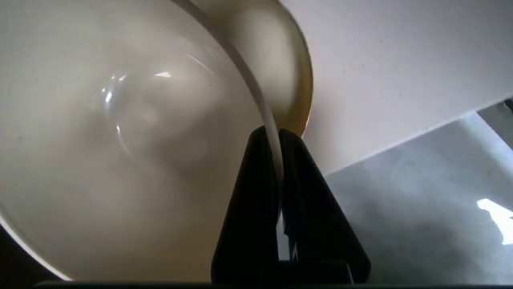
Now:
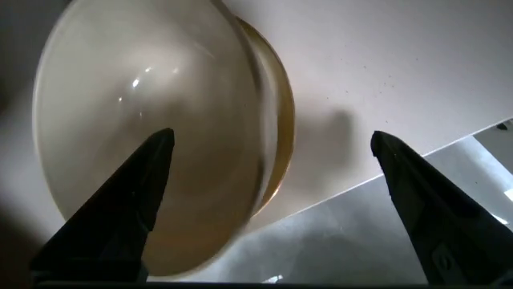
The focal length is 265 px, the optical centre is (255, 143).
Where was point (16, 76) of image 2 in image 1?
hidden
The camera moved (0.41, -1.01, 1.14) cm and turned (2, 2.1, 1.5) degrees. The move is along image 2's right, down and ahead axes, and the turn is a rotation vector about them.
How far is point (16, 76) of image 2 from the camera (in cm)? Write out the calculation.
In image 1: hidden, so can't triangulate
Depth ≈ 23.2 cm
